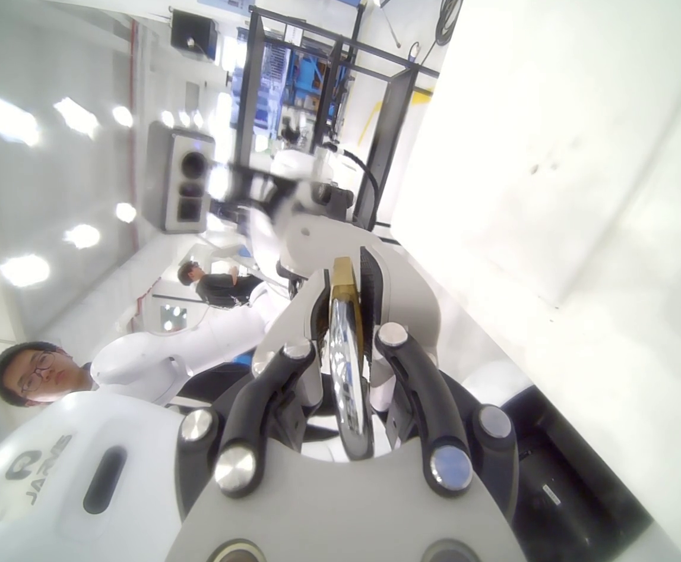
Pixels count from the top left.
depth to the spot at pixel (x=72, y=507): 24.7 centimeters
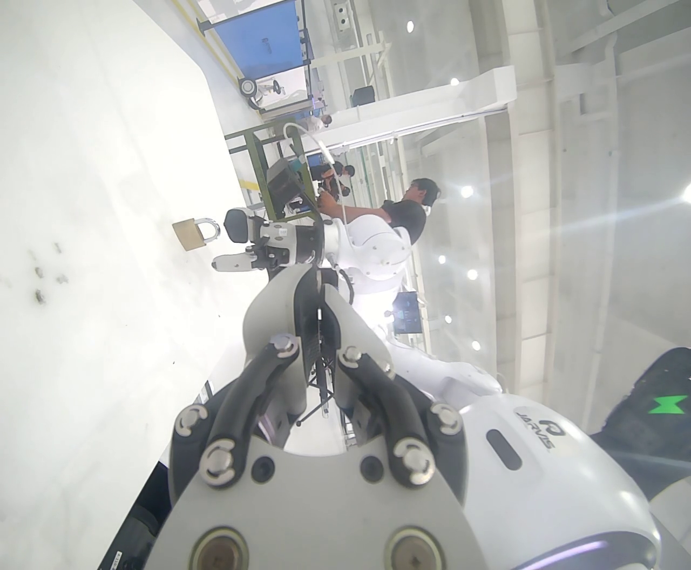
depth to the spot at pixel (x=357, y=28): 407.1 centimeters
